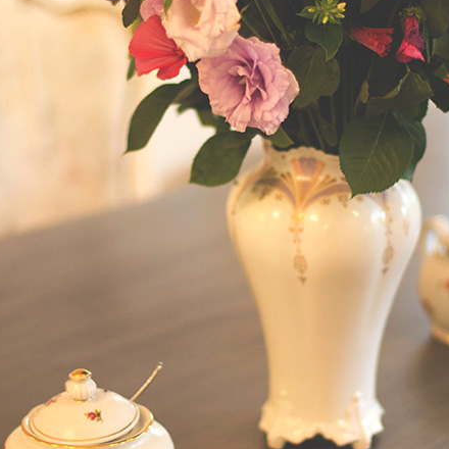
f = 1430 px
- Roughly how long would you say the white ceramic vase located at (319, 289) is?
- roughly 22.7 cm
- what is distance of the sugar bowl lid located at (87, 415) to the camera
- roughly 102.0 cm
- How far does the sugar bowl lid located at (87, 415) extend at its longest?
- roughly 9.1 cm
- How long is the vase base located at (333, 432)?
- roughly 9.8 cm
